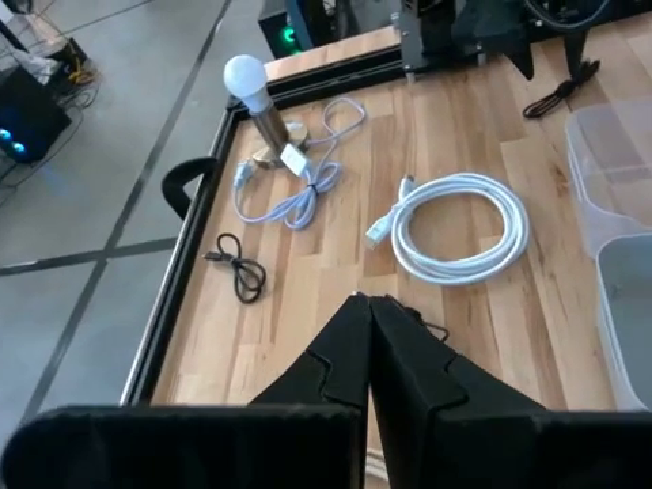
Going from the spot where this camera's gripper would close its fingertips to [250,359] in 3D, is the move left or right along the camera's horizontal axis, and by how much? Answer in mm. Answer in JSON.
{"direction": "left", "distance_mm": 92}

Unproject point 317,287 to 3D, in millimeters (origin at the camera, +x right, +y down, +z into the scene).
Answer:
(-10, 49, 502)

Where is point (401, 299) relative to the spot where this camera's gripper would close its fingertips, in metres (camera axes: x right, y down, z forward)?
(0.067, 0.037, 0.346)

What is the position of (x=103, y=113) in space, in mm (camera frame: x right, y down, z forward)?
(-1735, -1025, 3451)

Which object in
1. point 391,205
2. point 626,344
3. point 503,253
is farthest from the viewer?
point 391,205

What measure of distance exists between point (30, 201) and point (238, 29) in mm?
2038

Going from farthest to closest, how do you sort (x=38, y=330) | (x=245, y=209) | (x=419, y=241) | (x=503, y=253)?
(x=38, y=330) > (x=245, y=209) > (x=419, y=241) > (x=503, y=253)

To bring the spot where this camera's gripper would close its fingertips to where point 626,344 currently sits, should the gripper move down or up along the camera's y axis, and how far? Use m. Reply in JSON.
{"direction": "down", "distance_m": 0.061}

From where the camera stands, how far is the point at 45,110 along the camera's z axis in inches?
131.67

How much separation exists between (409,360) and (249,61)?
603 millimetres

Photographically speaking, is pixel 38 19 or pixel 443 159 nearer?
pixel 443 159

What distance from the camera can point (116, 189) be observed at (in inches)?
104.64

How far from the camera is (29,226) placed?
8.995 ft

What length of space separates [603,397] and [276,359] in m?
0.297

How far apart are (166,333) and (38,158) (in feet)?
11.447

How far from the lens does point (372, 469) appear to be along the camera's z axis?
34.6 cm

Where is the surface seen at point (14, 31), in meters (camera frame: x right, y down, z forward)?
(-2.926, -1.996, 4.145)

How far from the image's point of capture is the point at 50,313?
212.9 cm

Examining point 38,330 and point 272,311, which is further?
point 38,330

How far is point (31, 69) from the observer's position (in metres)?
3.768

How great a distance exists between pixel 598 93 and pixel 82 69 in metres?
4.664

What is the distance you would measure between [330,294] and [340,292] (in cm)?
1.1

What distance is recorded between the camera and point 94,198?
2676mm

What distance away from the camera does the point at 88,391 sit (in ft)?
5.697

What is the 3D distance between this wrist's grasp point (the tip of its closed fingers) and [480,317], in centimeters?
33.6

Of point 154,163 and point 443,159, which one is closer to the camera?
point 443,159

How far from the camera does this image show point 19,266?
2.487 meters
